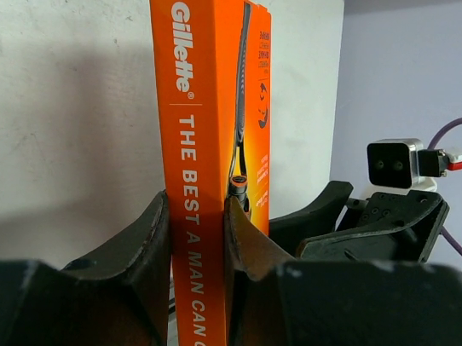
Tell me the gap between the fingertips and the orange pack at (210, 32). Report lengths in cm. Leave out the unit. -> 7
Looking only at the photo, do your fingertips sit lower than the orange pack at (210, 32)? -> yes
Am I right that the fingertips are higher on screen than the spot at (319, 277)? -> yes
